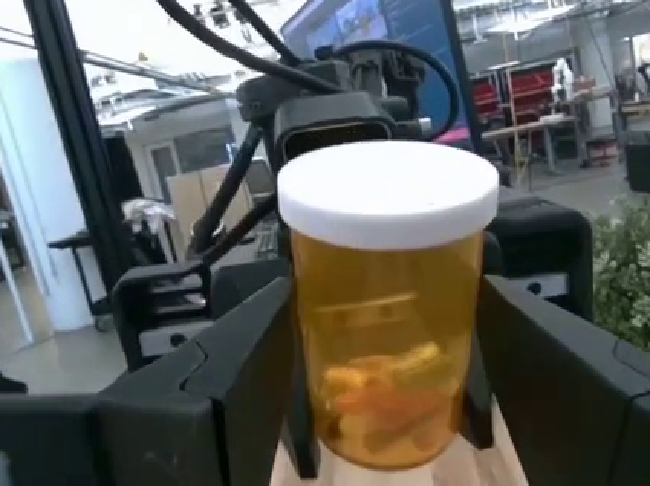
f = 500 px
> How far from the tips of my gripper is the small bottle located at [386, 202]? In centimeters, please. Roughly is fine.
3
